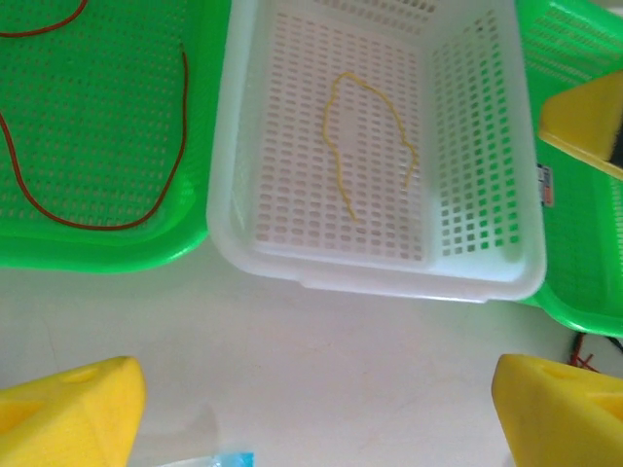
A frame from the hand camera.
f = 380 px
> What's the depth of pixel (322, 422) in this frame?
Approximately 32.0cm.
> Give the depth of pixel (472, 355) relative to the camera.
Approximately 38.2cm.
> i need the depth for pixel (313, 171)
Approximately 36.9cm.
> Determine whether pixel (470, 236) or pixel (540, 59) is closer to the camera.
Pixel (470, 236).
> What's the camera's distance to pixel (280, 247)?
Approximately 34.0cm.
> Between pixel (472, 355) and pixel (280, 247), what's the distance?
Approximately 22.3cm.
